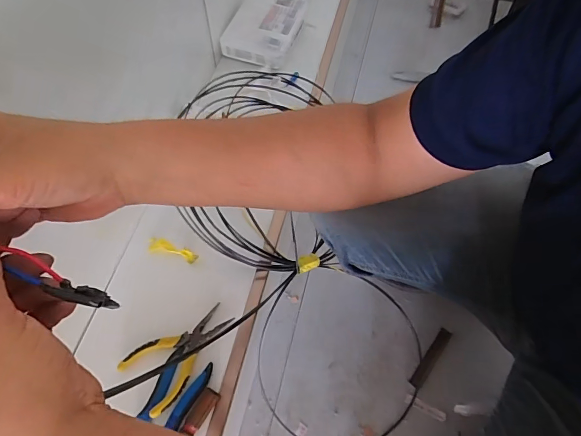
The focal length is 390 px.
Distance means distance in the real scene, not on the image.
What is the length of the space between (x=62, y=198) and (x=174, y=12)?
0.628 m

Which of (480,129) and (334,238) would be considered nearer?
(480,129)

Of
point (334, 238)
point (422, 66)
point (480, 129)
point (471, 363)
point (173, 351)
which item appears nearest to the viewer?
point (480, 129)

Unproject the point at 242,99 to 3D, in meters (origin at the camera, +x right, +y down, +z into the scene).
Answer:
(-0.076, -0.190, 0.619)

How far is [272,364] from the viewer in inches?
28.34

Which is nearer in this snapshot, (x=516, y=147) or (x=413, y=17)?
(x=516, y=147)

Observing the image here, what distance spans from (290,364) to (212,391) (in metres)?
0.240

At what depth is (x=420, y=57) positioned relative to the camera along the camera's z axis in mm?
997

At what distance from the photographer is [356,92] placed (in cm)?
98.4

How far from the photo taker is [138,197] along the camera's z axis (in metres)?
0.286

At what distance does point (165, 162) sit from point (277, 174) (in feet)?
0.299

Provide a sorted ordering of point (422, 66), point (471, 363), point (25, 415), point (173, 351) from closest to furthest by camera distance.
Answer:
point (25, 415), point (173, 351), point (471, 363), point (422, 66)

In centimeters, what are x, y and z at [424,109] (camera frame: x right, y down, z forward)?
(10.4, -8.4, 30.1)

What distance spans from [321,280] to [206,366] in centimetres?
31.2

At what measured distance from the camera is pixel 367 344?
736 millimetres

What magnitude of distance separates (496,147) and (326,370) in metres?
0.555

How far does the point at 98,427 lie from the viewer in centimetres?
21.2

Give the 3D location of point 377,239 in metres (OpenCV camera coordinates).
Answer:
(0.099, 0.025, 0.441)

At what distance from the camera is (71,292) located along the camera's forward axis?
0.724 feet

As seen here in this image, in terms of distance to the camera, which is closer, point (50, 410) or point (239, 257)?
point (50, 410)

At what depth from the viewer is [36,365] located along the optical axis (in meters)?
0.193

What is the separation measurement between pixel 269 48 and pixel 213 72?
128 mm

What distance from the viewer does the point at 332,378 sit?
0.711 m
